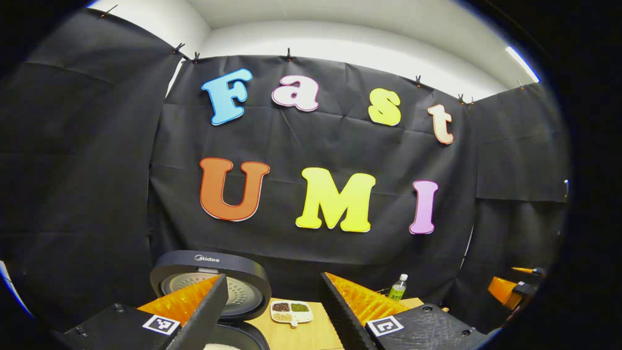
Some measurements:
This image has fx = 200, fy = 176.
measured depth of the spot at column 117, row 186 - 0.520 meters.
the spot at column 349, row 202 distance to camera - 0.862 meters.
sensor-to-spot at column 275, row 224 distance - 0.804 meters.
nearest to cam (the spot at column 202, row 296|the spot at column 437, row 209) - The spot at column 202, row 296.
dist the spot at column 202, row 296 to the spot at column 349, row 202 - 0.812 meters.
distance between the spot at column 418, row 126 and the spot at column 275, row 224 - 0.903 meters.
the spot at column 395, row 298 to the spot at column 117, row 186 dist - 1.241 meters.
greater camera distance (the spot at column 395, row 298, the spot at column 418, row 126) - The spot at column 418, row 126.
